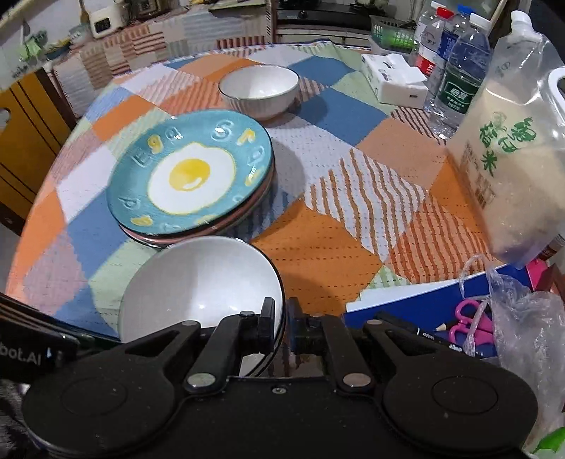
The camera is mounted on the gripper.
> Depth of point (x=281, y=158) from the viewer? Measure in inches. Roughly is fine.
13
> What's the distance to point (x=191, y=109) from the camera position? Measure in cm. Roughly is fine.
40
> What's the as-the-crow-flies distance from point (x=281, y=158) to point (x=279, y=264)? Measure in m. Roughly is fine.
0.15
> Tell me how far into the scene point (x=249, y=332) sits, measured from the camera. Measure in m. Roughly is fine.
0.10
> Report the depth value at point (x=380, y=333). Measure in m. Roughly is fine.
0.08
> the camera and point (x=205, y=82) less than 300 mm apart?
No
